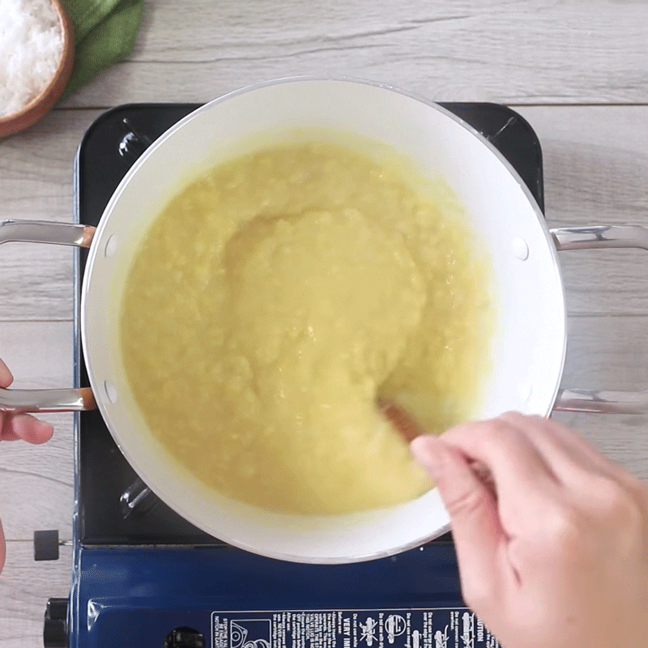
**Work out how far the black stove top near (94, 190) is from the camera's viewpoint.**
It's about 62.5 cm away.

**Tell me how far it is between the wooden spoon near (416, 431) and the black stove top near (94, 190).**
23.7 cm

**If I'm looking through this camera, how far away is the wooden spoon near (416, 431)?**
62.4 cm.

